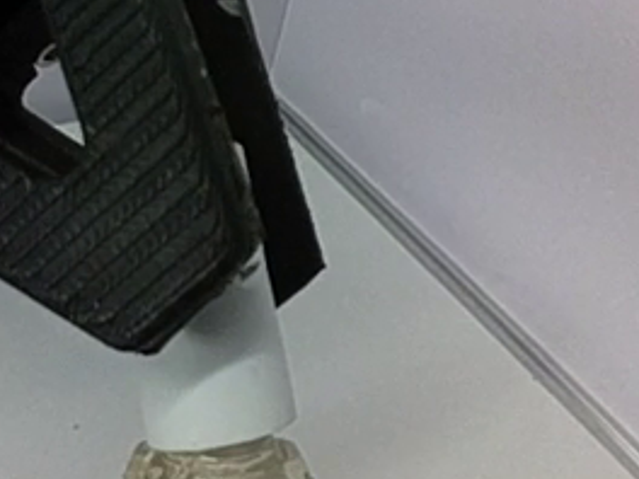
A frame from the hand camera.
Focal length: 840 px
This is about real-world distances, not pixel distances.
Kindly provide the distance between the spot at pixel (557,436) and the spot at pixel (223,407). Answer: 65.1 centimeters
the depth at the spot at pixel (223,407)? Answer: 8.4 centimeters
Tell me how far into the scene the spot at pixel (281,412) sits, measured from the camera. Answer: 8.7 centimeters
From the camera's point of view, which is nearer: the spot at pixel (56,269) or the spot at pixel (516,255)? Answer: the spot at pixel (56,269)
I'd like the distance from the camera to the spot at pixel (32,463). Answer: 53.2 centimeters
Distance of the spot at pixel (504,463) from the lens? Answer: 64.4 centimeters
How far away from the viewer does the spot at pixel (557,436) sit? Answer: 68.0 centimeters
